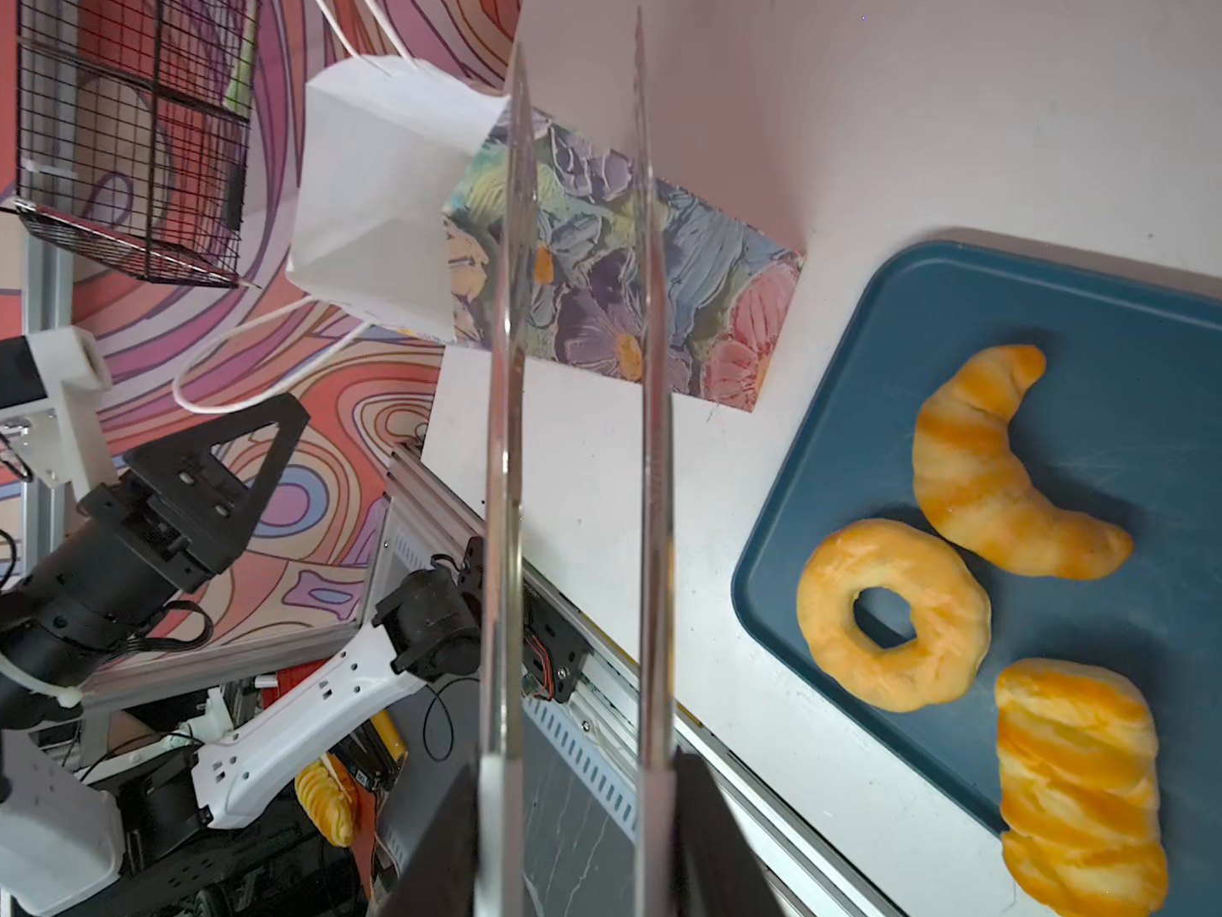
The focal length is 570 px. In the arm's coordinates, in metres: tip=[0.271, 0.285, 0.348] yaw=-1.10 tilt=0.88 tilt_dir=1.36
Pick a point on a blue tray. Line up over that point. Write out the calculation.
Blue tray: pixel (1212, 423)
Going straight down, the gripper lands at: (951, 586)
Error right in the picture ≈ 0.101 m
Error up in the picture ≈ 0.080 m
Picture right, in the arm's axes = (cos(yaw), sin(yaw)) = (cos(-1.10), sin(-1.10)) = (0.454, -0.891)
Picture up, in the arm's axes = (-sin(yaw), cos(yaw)) = (0.891, 0.454)
Move = error right × picture right + error up × picture up = 0.101 × (0.454, -0.891) + 0.080 × (0.891, 0.454) = (0.117, -0.054) m
New position = tip + move = (0.271, 0.285) + (0.117, -0.054) = (0.388, 0.231) m
Length of the move = √(0.117² + (-0.054)²) = 0.129 m
Lined up before moving (within 0.02 m)? 0.129 ≥ 0.02, so no
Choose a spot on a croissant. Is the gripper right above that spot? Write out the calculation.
Croissant: pixel (986, 508)
Going straight down, the gripper lands at: (951, 586)
Error right in the picture ≈ 0.019 m
Error up in the picture ≈ 0.041 m
Picture right, in the arm's axes = (cos(yaw), sin(yaw)) = (cos(-1.10), sin(-1.10)) = (0.454, -0.891)
Picture up, in the arm's axes = (-sin(yaw), cos(yaw)) = (0.891, 0.454)
Move = error right × picture right + error up × picture up = 0.019 × (0.454, -0.891) + 0.041 × (0.891, 0.454) = (0.045, 0.002) m
New position = tip + move = (0.271, 0.285) + (0.045, 0.002) = (0.316, 0.287) m
Length of the move = √(0.045² + 0.002²) = 0.045 m
Lined up (within 0.02 m)? 0.045 ≥ 0.02, so no
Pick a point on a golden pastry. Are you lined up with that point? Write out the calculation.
Golden pastry: pixel (879, 555)
Going straight down, the gripper lands at: (951, 586)
Error right in the picture ≈ -0.036 m
Error up in the picture ≈ 0.014 m
Picture right, in the arm's axes = (cos(yaw), sin(yaw)) = (cos(-1.10), sin(-1.10)) = (0.454, -0.891)
Picture up, in the arm's axes = (-sin(yaw), cos(yaw)) = (0.891, 0.454)
Move = error right × picture right + error up × picture up = -0.036 × (0.454, -0.891) + 0.014 × (0.891, 0.454) = (-0.004, 0.038) m
New position = tip + move = (0.271, 0.285) + (-0.004, 0.038) = (0.267, 0.323) m
Length of the move = √((-0.004)² + 0.038²) = 0.038 m
Lined up (within 0.02 m)? 0.038 ≥ 0.02, so no
